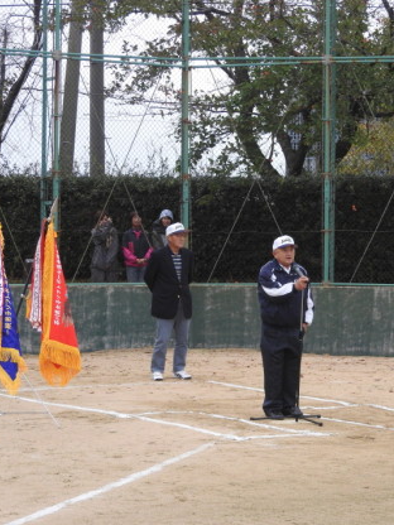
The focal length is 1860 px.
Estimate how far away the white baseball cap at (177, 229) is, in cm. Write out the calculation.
Edge pixels: (165, 234), (187, 228)
Real size ≈ 25.4 cm
Size in the image = √((187 − 165)² + (234 − 228)²) = 23 px
Depth = focal length × real size ÷ size in the image = 1860 × 25.4 ÷ 23 = 2054.1 cm
